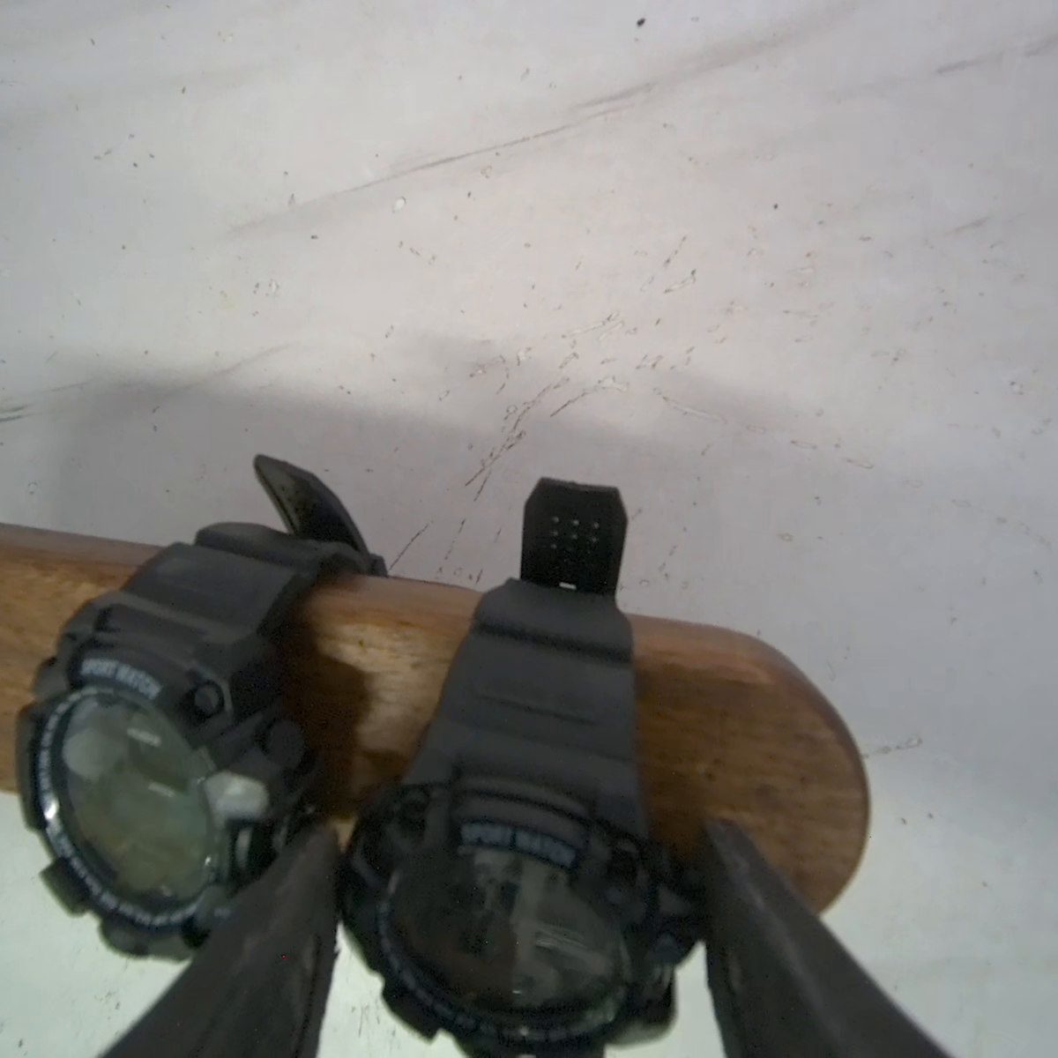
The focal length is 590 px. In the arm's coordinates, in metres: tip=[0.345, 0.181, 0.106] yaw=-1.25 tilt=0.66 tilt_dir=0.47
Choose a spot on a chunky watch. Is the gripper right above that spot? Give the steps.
Chunky watch: at (502, 905)
Where the gripper would land: (515, 855)
Gap right in the image: about -0.001 m
Gap up in the image: about -0.002 m
Image right, in the arm's axes = (cos(yaw), sin(yaw)) = (cos(-1.25), sin(-1.25)) = (0.315, -0.949)
Image up, in the arm's axes = (-sin(yaw), cos(yaw)) = (0.949, 0.315)
Move = gap right * image right + gap up * image up = -0.001 * (0.315, -0.949) + (-0.002) * (0.949, 0.315) = (-0.002, 0.000) m
New position = tip + move = (0.345, 0.181) + (-0.002, 0.000) = (0.343, 0.181) m
Length of the move = sqrt((-0.002)^2 + 0.000^2) = 0.002 m
Lined up (within 0.02 m)? 0.002 < 0.02, so yes
